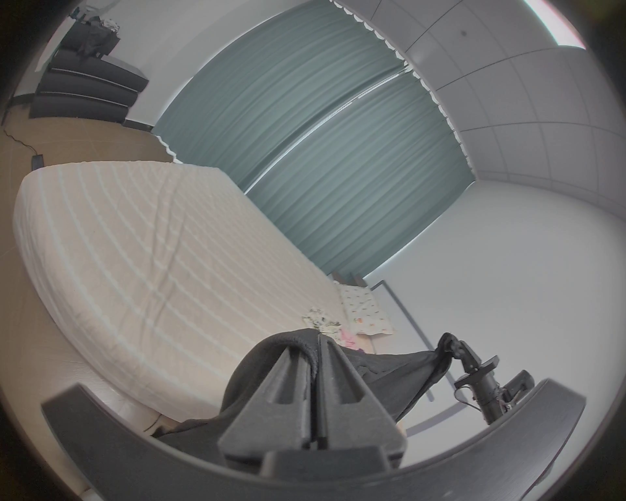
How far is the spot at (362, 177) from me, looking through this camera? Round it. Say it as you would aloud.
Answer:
one hundred seventy-five centimetres
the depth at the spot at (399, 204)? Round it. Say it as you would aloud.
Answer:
one hundred eighty-eight centimetres
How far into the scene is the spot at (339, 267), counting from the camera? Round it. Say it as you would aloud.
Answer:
two hundred seventeen centimetres
